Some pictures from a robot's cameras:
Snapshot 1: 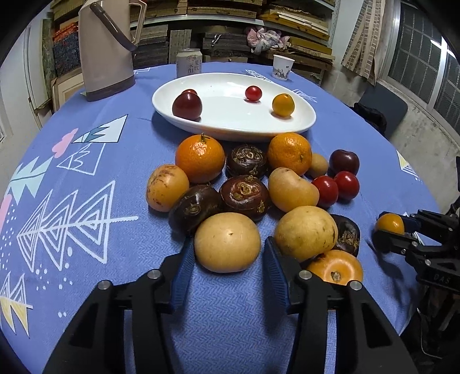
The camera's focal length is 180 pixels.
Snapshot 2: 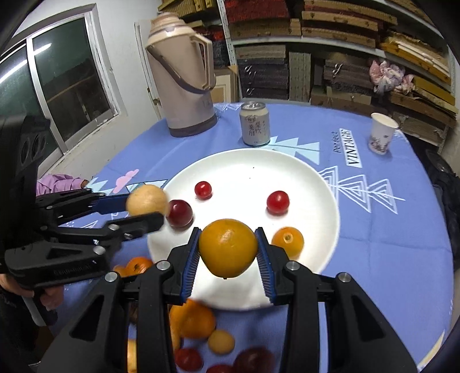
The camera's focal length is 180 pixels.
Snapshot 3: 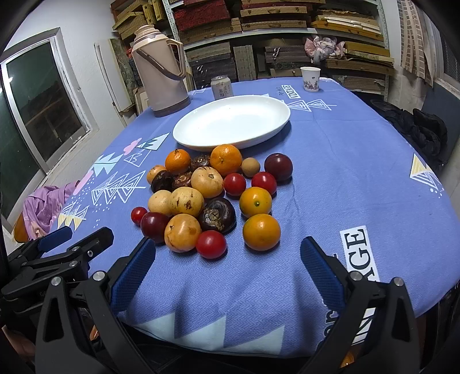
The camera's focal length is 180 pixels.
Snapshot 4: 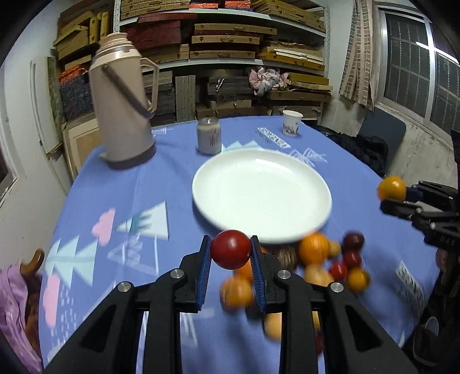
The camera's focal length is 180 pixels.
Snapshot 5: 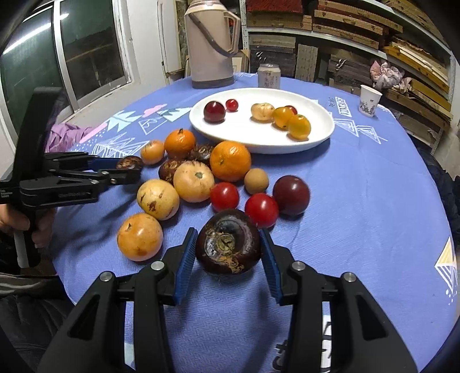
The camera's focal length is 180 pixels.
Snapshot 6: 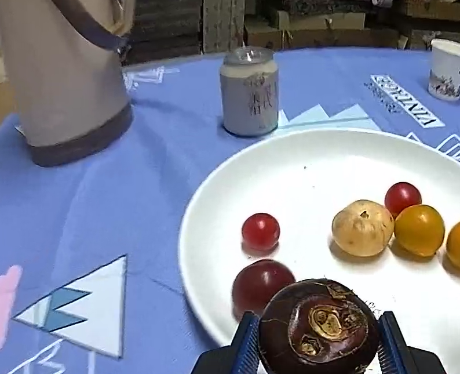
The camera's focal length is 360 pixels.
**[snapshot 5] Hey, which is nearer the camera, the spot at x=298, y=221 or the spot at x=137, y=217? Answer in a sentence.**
Checking the spot at x=298, y=221 against the spot at x=137, y=217, the one with less depth is the spot at x=137, y=217.

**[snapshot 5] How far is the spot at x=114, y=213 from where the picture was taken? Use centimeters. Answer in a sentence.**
The spot at x=114, y=213 sits 18.5cm from the camera.

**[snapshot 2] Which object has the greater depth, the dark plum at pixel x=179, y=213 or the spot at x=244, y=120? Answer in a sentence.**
Between the spot at x=244, y=120 and the dark plum at pixel x=179, y=213, the one that lies farther from the camera is the spot at x=244, y=120.

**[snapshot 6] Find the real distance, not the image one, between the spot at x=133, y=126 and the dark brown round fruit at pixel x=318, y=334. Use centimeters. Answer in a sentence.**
Taking depth into account, the spot at x=133, y=126 and the dark brown round fruit at pixel x=318, y=334 are 41.6cm apart.

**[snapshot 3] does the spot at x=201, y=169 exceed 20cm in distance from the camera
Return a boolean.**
True

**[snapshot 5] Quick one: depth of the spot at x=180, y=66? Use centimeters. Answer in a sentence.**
The spot at x=180, y=66 sits 141.8cm from the camera.

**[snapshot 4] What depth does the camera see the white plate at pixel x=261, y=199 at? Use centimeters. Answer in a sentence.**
The distance from the camera to the white plate at pixel x=261, y=199 is 32.3cm.

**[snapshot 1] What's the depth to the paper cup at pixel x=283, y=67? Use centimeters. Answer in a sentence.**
Looking through the camera, the paper cup at pixel x=283, y=67 is about 44.4cm away.

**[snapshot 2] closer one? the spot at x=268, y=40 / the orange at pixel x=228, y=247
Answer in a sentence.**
Of the two, the spot at x=268, y=40 and the orange at pixel x=228, y=247, the one nearest the camera is the orange at pixel x=228, y=247.

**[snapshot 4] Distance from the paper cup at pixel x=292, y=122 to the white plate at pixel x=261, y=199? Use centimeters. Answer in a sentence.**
Measured point to point, the white plate at pixel x=261, y=199 and the paper cup at pixel x=292, y=122 are 37.7cm apart.

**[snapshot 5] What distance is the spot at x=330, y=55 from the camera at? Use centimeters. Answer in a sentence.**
The spot at x=330, y=55 is at a depth of 90.3cm.

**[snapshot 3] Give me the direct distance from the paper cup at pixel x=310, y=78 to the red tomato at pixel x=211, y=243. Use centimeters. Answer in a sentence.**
The segment joining the paper cup at pixel x=310, y=78 and the red tomato at pixel x=211, y=243 has a length of 59.3cm.

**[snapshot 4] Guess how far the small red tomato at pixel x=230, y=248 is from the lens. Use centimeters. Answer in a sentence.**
The small red tomato at pixel x=230, y=248 sits 10.5cm from the camera.

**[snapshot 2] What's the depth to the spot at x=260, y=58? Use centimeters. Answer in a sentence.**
Relative to the camera, the spot at x=260, y=58 sits at a depth of 103.7cm.

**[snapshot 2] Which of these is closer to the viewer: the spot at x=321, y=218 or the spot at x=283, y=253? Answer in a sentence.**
Between the spot at x=321, y=218 and the spot at x=283, y=253, the lens is nearest to the spot at x=283, y=253.

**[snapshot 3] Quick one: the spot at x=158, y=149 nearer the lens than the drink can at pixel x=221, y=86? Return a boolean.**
True

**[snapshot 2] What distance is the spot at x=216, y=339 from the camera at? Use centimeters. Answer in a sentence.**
Relative to the camera, the spot at x=216, y=339 sits at a depth of 12.3cm.

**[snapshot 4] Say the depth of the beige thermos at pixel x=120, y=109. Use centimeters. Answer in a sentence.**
Relative to the camera, the beige thermos at pixel x=120, y=109 sits at a depth of 32.8cm.

